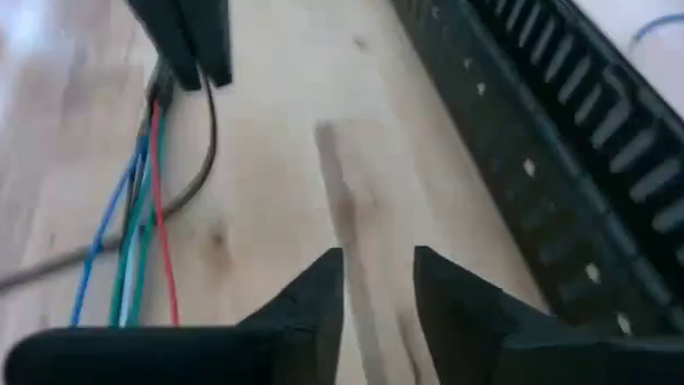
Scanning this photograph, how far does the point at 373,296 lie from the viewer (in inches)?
5.61

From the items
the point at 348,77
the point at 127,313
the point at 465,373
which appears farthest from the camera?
the point at 348,77

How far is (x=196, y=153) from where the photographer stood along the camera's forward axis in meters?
0.176

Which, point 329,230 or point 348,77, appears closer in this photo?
point 329,230

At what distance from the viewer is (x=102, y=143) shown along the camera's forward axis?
0.590ft

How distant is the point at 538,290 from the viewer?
14.3 centimetres

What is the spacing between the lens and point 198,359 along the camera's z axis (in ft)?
0.117

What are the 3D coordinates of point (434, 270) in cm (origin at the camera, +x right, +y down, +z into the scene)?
(2.3, 1.9, 8.8)

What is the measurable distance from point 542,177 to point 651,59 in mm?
143

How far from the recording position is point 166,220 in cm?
15.9

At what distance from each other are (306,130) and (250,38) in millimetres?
78

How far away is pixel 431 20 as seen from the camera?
194 mm

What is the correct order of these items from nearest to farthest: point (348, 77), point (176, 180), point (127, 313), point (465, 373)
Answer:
point (465, 373), point (127, 313), point (176, 180), point (348, 77)

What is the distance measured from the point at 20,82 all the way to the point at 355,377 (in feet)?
0.770

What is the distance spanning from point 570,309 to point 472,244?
0.136ft

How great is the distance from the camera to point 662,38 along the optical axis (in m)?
0.215

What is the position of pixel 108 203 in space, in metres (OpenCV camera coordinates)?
(-0.106, 0.005, 0.163)

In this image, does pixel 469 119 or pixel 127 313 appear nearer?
pixel 127 313

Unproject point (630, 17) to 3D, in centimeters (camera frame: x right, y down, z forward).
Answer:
(18.2, -11.0, 22.5)

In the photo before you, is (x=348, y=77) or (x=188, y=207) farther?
(x=348, y=77)

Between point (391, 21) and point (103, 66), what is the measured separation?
0.561 ft

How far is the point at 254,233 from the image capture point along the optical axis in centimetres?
15.5

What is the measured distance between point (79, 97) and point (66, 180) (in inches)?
2.10
